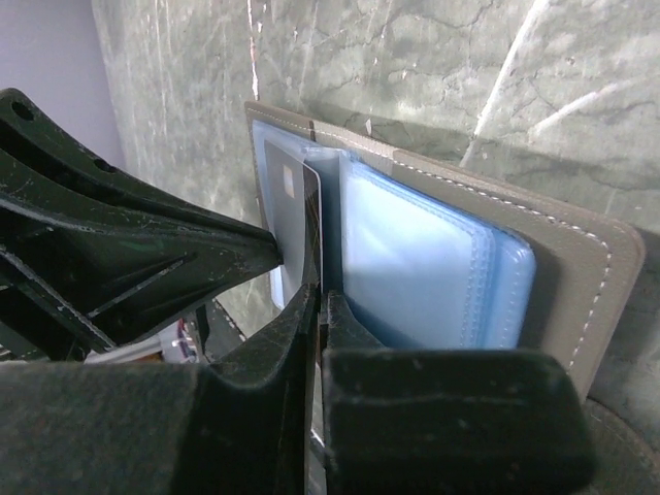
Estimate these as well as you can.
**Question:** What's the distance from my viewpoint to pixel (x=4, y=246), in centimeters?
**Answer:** 13.5 cm

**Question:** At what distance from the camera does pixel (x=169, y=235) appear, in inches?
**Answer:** 6.2 in

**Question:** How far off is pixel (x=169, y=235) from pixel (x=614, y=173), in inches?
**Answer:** 5.7 in

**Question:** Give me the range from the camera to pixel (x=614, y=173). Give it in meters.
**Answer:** 0.073 m

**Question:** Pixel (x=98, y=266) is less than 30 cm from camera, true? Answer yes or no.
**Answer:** yes

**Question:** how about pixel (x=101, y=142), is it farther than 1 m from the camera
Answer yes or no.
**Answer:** no

